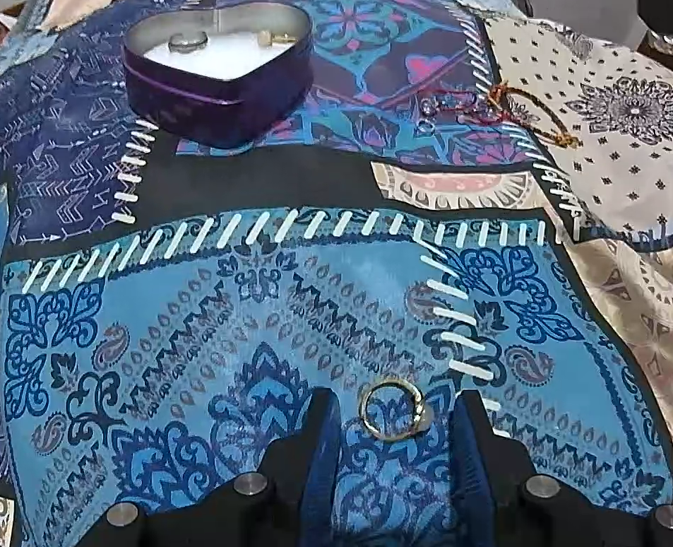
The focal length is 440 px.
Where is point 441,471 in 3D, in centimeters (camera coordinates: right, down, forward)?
(2.8, 5.5, 10.9)

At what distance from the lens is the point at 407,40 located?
25.6cm

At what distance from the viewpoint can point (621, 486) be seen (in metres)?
0.103

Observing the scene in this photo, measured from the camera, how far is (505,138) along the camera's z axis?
22.2 cm

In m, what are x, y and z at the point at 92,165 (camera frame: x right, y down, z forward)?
(-0.115, -0.051, 0.176)

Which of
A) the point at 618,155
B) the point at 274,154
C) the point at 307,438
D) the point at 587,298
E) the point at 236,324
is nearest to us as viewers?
the point at 307,438

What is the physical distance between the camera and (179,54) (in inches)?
7.68

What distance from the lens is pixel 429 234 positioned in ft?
0.544

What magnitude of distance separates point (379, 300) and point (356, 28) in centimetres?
20.6

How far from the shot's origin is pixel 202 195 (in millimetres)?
163

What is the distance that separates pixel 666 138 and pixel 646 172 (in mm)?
50

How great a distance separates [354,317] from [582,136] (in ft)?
0.730

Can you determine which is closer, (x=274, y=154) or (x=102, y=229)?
(x=102, y=229)

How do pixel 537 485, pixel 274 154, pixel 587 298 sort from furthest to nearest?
pixel 274 154, pixel 587 298, pixel 537 485

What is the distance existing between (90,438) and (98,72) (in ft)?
0.672

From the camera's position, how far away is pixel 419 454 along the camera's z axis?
112 mm

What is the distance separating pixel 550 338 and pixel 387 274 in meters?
0.062

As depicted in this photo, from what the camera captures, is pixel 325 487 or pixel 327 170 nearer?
pixel 325 487

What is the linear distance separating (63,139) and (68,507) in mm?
170

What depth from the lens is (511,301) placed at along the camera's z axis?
0.151m

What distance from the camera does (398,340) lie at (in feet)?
0.435

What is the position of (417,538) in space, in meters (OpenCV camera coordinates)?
(0.019, 0.070, 0.097)

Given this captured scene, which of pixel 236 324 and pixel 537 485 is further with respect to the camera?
pixel 236 324
